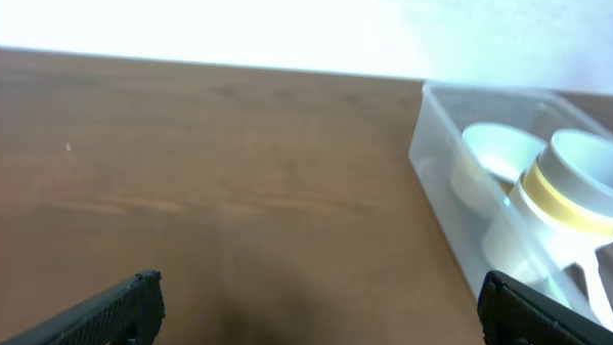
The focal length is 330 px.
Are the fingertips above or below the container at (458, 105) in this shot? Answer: below
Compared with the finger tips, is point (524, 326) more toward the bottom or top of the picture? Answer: bottom
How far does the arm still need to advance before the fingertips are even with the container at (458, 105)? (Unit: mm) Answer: 319 millimeters
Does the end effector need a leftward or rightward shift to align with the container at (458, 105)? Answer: right
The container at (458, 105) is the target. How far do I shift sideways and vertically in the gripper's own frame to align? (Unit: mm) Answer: right by 172 millimeters, down by 31 millimeters
